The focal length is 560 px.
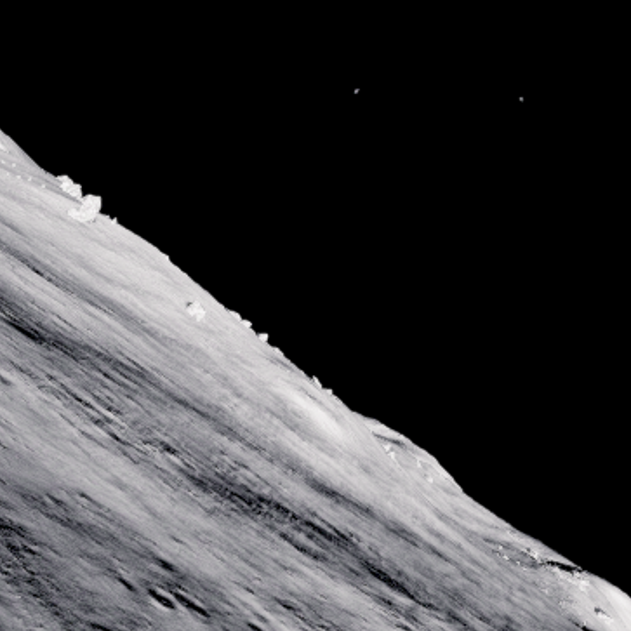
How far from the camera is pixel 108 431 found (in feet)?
79.4

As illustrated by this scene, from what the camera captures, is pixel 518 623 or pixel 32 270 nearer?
pixel 32 270

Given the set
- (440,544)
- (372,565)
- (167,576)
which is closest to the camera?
(167,576)

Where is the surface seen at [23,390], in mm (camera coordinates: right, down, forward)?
(-10621, 2799, 22126)

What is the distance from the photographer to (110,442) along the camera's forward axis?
23071mm

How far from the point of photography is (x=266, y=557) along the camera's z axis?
73.7 ft

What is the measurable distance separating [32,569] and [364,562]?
2494cm

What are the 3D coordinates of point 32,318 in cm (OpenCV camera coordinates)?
(-1636, 25, 3504)

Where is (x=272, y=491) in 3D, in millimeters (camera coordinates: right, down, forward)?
(-2457, 10845, 34834)

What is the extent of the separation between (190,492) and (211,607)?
8.57 meters

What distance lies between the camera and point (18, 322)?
3184 centimetres

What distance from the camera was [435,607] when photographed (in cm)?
3488

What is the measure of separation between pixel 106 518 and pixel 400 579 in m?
25.2

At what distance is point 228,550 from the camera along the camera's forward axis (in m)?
20.4

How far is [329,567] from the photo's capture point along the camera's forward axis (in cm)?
2712

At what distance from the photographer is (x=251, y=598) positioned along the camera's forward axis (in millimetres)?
17742

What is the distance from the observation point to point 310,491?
1754 inches

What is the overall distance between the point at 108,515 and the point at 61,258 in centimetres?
6026

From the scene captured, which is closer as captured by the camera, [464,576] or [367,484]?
[464,576]

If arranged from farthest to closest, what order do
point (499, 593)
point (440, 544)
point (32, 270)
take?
1. point (440, 544)
2. point (499, 593)
3. point (32, 270)

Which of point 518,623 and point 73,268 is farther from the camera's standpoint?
point 73,268

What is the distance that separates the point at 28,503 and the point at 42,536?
1338mm

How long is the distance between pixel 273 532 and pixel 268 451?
75.9 feet
